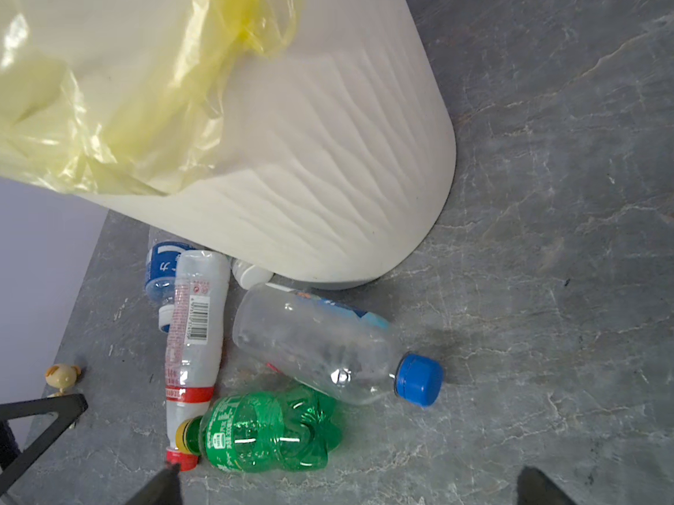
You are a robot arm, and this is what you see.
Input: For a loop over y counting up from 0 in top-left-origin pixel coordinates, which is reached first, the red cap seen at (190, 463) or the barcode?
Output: The barcode
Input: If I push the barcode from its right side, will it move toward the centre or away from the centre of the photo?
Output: Away from the centre
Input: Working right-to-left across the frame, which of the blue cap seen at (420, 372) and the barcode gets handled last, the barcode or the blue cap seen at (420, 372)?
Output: The barcode
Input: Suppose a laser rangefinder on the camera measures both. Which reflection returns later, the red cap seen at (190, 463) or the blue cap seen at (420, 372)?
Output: The red cap
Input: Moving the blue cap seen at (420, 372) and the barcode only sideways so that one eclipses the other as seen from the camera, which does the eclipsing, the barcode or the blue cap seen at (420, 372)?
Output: The blue cap
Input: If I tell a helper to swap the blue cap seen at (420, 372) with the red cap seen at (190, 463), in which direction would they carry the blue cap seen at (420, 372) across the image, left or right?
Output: Left
